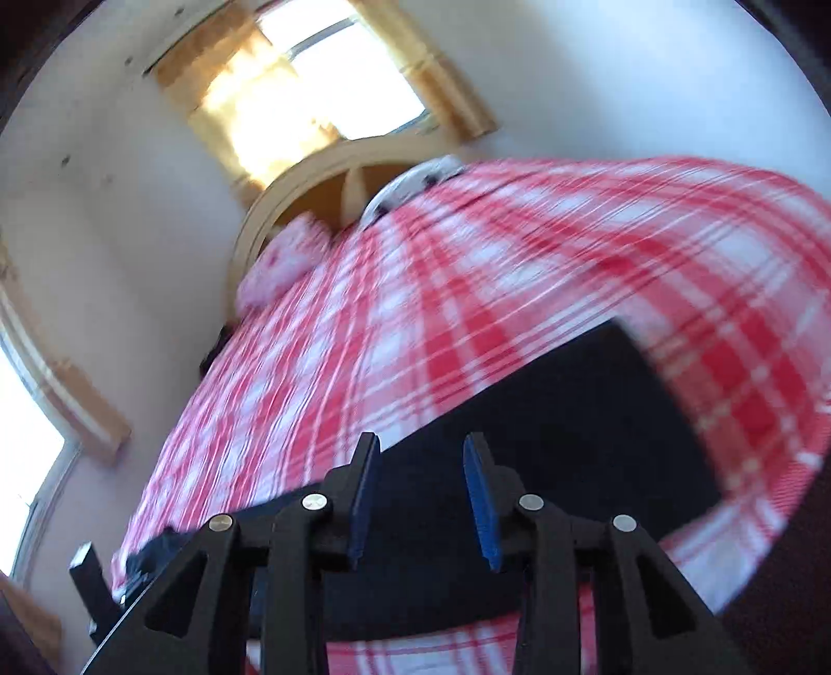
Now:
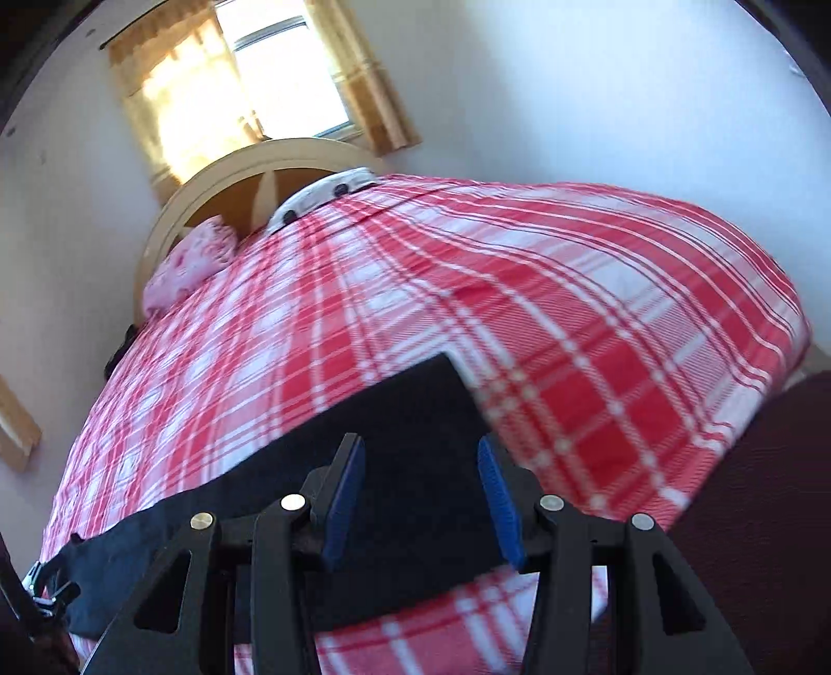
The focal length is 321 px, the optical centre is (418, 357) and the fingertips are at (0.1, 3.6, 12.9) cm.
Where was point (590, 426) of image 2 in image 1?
[741, 391]
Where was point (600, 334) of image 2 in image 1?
[738, 301]
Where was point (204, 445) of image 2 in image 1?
[335, 431]
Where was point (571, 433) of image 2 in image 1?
[728, 396]
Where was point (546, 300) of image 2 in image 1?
[686, 269]
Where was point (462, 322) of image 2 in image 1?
[614, 291]
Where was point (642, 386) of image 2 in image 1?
[777, 352]
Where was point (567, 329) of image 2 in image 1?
[713, 296]
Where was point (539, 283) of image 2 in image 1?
[675, 253]
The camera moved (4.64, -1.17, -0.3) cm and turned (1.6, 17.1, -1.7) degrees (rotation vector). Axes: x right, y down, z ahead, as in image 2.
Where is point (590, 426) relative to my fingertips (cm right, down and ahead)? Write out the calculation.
Match in image 1: (741, 391)
Lens distortion: too large to triangulate
Estimated depth ≈ 16.2 cm
Right of the camera ≈ 9.9 cm
Down from the camera ≈ 4.0 cm
From the fingertips = (right, down, depth) - fingertips = (9.9, 4.0, 16.2) - (0.1, 3.6, 12.9) = (9.8, 0.4, 3.3) cm
Between the fingers? no
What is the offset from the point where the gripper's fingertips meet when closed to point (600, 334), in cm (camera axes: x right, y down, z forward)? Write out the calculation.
Match in image 1: (738, 301)
Lens distortion: too large to triangulate
Estimated depth ≈ 19.2 cm
Right of the camera ≈ 12.3 cm
Down from the camera ≈ -1.5 cm
From the fingertips = (right, down, depth) - fingertips = (12.3, -1.5, 19.2) - (0.1, 3.6, 12.9) = (12.2, -5.1, 6.3) cm
Between the fingers? no
